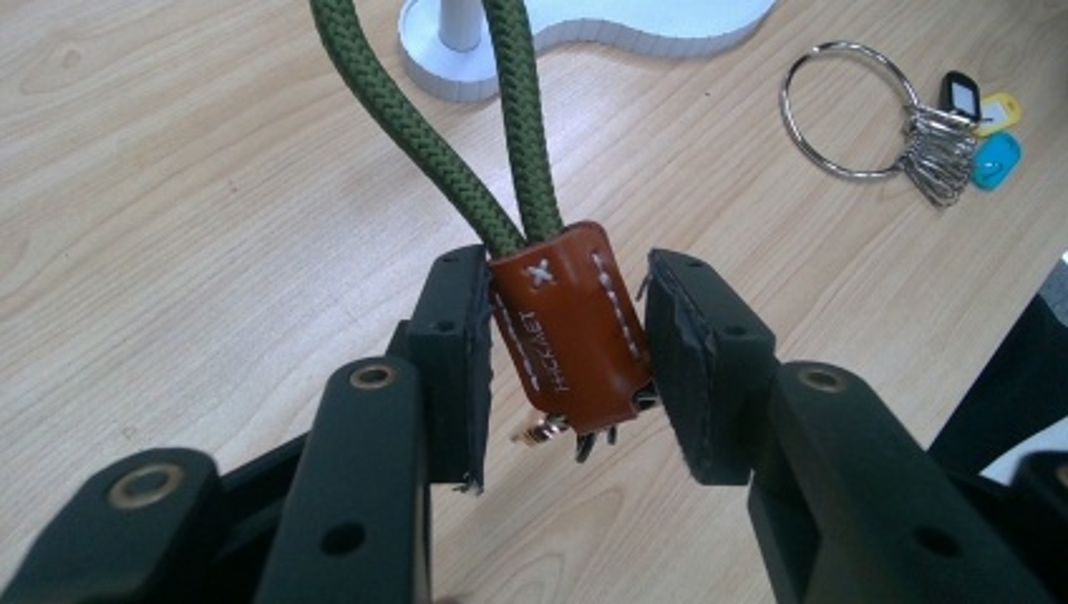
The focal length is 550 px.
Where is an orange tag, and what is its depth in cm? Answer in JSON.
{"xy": [565, 315], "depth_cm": 10.0}
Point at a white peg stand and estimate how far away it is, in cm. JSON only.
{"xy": [658, 28], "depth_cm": 28.4}
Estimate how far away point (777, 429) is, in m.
0.073
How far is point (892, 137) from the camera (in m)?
0.314
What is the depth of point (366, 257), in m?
0.240
